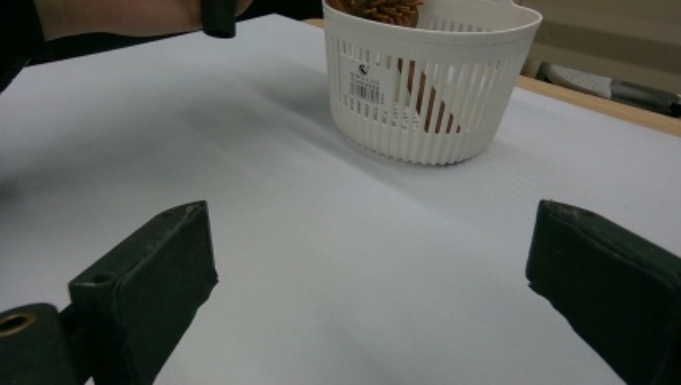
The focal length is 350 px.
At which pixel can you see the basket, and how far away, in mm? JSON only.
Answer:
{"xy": [429, 82], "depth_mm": 227}

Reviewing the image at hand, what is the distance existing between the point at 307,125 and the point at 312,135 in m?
0.018

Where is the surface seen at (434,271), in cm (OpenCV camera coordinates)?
(5.4, 4.5, 19.8)

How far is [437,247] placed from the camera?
21.2 cm

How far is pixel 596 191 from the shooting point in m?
0.254

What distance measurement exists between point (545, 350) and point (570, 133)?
0.229 metres

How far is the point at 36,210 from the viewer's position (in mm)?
232

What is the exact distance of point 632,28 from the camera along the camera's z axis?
1.074 m

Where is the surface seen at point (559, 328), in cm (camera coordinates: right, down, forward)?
(10.9, 6.8, 17.2)

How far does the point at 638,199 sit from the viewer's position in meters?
0.247

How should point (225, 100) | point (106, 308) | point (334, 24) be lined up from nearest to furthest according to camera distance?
point (106, 308) < point (334, 24) < point (225, 100)

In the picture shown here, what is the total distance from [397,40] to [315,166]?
109 millimetres

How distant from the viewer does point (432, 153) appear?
0.869ft

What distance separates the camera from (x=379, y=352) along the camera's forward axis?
6.38 inches

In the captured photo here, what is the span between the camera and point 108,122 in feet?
1.061

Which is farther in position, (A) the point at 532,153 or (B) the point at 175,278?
(A) the point at 532,153

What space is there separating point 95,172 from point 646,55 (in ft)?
4.812

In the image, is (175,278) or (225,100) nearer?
(175,278)
